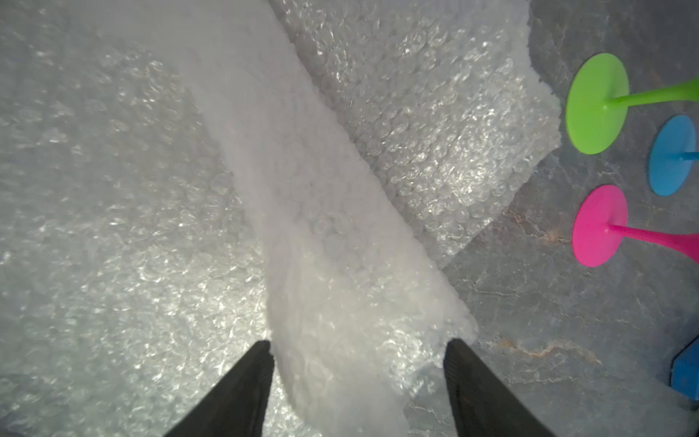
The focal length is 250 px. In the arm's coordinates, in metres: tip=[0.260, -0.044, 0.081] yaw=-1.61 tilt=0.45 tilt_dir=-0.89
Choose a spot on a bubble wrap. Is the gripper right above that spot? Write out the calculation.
Bubble wrap: pixel (423, 75)
Where the gripper would land: (318, 284)
Offset right in the image ≈ 0.062 m
Offset up in the image ≈ 0.117 m
Image right, in the arm's axes = (cos(yaw), sin(yaw)) = (cos(-1.61), sin(-1.61)) = (-0.039, -0.999)
Image up, in the arm's axes = (-sin(yaw), cos(yaw)) = (0.999, -0.039)
Move = offset right * image right + offset up * image up = 0.062 * (-0.039, -0.999) + 0.117 * (0.999, -0.039) = (0.114, -0.067) m
Goal = tip + move = (0.260, -0.044) + (0.114, -0.067) = (0.374, -0.111) m
Length of the move = sqrt(0.114^2 + (-0.067)^2) = 0.132 m
Lined up (within 0.02 m)? 0.132 >= 0.02, so no
